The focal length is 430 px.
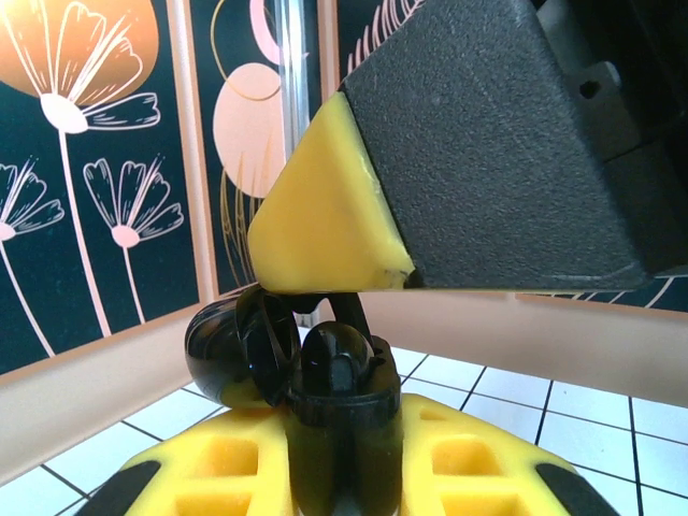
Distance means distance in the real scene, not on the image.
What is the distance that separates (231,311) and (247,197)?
0.755 meters

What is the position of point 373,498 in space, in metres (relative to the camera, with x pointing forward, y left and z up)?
(0.066, -0.005, -0.037)

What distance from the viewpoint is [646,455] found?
18.95 inches

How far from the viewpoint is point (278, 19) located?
824mm

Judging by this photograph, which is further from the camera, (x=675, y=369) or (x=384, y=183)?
(x=675, y=369)

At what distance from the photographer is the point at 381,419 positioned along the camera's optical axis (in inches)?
2.59

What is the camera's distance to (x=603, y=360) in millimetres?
676

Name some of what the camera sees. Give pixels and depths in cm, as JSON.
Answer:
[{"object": "black charging case", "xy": [343, 419], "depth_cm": 6.5}, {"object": "thin black stem", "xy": [349, 310], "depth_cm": 9.0}]

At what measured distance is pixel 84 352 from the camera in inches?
22.30

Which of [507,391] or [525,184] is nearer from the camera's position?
[525,184]

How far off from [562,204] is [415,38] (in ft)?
0.108

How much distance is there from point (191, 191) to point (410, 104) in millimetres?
687

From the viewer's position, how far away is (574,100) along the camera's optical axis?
0.060 metres

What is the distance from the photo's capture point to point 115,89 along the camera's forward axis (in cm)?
57.3

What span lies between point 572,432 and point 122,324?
623 mm

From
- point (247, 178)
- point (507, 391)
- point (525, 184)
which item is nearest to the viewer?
point (525, 184)

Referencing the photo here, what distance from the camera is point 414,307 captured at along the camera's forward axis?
2.738ft

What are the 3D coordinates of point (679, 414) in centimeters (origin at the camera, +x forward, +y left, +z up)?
(55.4, -44.5, -20.3)
